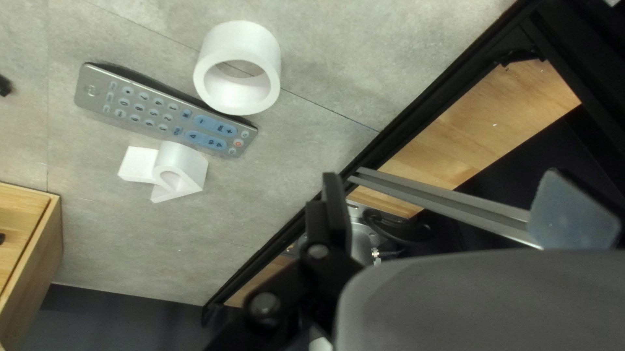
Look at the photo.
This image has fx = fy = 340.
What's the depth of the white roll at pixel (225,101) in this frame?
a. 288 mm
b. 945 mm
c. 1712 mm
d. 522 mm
a. 288 mm
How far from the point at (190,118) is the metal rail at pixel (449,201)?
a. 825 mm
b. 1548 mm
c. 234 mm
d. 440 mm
c. 234 mm
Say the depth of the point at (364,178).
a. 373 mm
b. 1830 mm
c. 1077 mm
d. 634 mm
a. 373 mm
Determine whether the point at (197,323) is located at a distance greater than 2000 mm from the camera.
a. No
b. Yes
a. No
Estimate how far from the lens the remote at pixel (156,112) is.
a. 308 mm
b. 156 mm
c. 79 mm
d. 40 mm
a. 308 mm
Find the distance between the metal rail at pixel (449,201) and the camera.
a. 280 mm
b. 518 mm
a. 280 mm
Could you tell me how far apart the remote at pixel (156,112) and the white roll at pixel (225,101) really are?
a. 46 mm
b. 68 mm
b. 68 mm
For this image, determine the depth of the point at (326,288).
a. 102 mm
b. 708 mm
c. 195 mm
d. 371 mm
a. 102 mm
